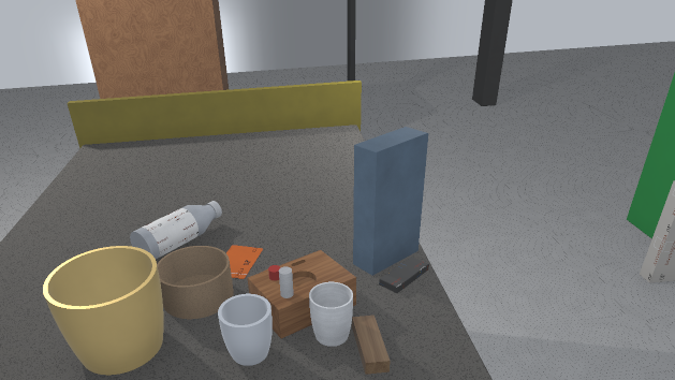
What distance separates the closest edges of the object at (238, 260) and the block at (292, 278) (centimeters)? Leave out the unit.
6.0
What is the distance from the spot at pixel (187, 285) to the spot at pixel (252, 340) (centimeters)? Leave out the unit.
20.4
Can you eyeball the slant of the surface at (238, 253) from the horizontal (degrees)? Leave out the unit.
0
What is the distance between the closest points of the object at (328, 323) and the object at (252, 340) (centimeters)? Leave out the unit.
4.7
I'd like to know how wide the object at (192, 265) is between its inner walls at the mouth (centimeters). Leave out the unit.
9.4
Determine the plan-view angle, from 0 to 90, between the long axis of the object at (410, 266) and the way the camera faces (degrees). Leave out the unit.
42
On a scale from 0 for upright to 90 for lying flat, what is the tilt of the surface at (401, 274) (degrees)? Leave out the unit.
90
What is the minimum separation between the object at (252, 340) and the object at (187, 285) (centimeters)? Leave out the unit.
6.2
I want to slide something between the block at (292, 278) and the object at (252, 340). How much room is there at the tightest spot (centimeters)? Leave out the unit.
1.3
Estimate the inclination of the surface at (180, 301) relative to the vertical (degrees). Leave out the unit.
0
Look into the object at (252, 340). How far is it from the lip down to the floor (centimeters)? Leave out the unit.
6.3
